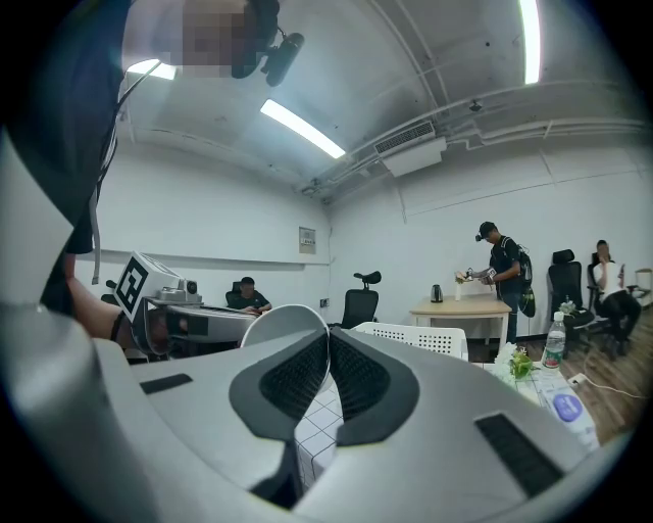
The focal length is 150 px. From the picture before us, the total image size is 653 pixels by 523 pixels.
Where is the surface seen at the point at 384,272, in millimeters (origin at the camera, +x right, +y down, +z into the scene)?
(1073, 281, 2818)

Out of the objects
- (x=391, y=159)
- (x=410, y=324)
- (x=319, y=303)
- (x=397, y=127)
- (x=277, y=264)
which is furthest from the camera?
(x=319, y=303)

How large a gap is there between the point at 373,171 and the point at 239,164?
2696 mm

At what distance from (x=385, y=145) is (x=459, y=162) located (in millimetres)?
1394

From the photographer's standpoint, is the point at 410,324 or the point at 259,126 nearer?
the point at 259,126

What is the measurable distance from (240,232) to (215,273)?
775mm

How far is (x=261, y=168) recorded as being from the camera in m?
2.544

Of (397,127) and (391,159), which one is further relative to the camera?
(391,159)

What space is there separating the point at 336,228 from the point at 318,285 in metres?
1.460

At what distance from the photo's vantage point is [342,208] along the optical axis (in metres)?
3.660

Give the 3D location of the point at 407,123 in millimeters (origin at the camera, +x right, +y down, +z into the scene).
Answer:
(1018, -1710, 1458)

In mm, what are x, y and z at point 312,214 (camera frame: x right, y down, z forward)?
(-359, -1046, 3620)

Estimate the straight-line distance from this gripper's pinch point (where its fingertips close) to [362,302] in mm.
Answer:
1526

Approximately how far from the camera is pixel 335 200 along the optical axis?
380.8 centimetres

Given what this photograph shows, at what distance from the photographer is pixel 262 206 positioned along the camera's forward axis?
270.5 centimetres

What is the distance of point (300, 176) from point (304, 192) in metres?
0.542

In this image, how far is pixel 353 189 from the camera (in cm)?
334.6

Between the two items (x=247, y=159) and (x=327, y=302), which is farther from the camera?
(x=327, y=302)

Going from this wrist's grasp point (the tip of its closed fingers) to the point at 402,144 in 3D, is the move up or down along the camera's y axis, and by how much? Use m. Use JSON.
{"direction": "up", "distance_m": 1.659}

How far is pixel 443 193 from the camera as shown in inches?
83.41

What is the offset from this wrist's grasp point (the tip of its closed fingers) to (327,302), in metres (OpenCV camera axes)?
(-0.008, 1.061, 3.575)

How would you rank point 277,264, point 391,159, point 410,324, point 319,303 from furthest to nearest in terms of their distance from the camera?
1. point 319,303
2. point 277,264
3. point 410,324
4. point 391,159

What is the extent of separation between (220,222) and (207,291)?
1104mm

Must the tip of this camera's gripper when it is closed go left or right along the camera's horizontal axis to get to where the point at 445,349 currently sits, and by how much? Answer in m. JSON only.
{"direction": "right", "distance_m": 0.387}

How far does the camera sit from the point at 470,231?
182.6 centimetres

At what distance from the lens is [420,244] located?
7.790ft

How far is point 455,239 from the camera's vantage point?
198.9cm
